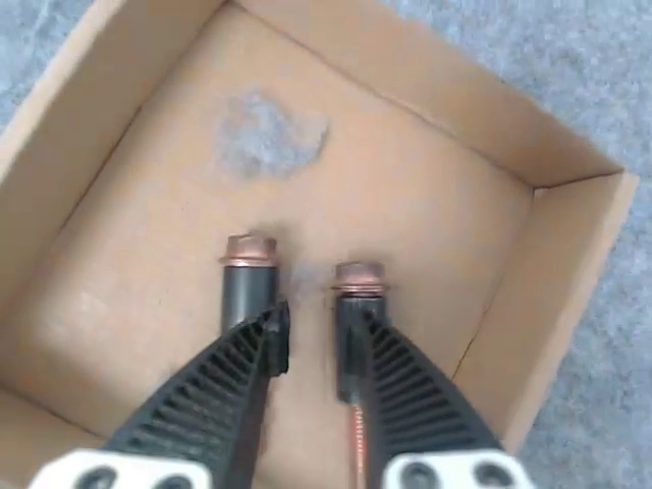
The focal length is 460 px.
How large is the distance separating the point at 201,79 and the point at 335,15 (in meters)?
0.054

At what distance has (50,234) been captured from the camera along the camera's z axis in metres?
0.141

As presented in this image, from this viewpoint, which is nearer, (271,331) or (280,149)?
(271,331)

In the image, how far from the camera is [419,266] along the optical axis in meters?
0.168

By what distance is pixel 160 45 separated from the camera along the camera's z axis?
142 mm

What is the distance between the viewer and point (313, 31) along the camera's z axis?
15.2 centimetres

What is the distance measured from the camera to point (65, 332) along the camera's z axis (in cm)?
14.9

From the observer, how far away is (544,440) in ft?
0.556

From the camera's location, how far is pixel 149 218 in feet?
0.514

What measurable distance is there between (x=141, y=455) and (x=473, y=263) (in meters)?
0.129

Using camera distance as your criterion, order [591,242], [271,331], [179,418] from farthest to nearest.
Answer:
[591,242], [271,331], [179,418]

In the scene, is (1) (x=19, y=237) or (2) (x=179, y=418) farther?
(1) (x=19, y=237)

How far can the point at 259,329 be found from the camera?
117 millimetres

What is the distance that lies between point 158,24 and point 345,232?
0.287 ft

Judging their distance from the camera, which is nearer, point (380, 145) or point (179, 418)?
point (179, 418)

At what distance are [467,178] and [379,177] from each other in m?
0.034

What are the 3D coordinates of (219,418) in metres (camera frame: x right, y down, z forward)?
(-0.022, 0.032, 0.086)

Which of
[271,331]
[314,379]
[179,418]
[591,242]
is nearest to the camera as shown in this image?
[179,418]

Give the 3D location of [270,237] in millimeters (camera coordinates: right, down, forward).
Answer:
(-23, -3, 162)

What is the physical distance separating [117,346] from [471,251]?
0.127 metres

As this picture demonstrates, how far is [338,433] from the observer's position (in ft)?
0.518

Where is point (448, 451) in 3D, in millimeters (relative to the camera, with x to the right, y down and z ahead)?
(19, 35, 78)
